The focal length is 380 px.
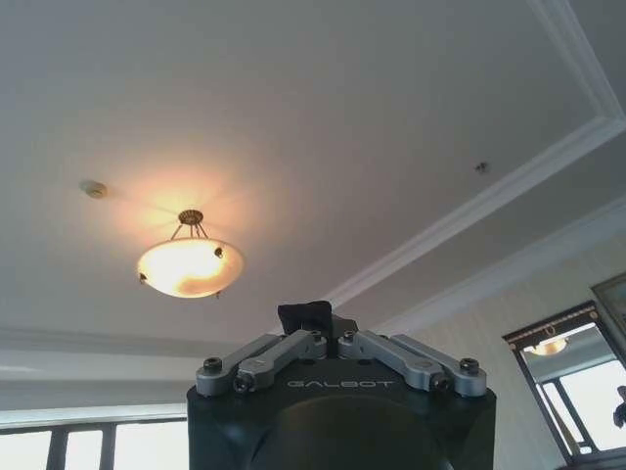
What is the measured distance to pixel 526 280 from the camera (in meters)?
3.19

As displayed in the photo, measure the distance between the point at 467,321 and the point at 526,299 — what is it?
1.799 ft

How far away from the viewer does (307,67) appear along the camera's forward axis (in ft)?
5.02

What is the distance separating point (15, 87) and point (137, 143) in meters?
0.44

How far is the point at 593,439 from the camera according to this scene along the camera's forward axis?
2797mm

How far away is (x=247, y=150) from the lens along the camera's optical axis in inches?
70.84

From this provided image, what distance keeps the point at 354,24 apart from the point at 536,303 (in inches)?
107.54

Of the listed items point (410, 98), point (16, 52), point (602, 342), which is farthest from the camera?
point (602, 342)

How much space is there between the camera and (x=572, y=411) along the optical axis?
2894 mm

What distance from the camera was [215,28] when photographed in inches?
53.09

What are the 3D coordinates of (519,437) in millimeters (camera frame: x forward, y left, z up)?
(3082, -1703, -1618)

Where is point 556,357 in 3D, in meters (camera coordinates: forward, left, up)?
(2.991, -1.936, -0.946)

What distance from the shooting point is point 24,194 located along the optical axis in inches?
67.16

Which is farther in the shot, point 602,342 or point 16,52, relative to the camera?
point 602,342

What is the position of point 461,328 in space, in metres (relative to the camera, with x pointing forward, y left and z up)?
(3.522, -1.397, -0.838)

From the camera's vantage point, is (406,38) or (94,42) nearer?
(94,42)

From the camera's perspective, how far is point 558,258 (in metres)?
3.04

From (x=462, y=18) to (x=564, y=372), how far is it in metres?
2.80

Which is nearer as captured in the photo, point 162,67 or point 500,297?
point 162,67

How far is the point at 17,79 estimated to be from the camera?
4.391ft

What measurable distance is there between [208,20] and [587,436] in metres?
3.60

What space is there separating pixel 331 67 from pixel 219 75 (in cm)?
44.6

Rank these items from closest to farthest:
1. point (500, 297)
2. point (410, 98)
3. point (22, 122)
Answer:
point (22, 122)
point (410, 98)
point (500, 297)
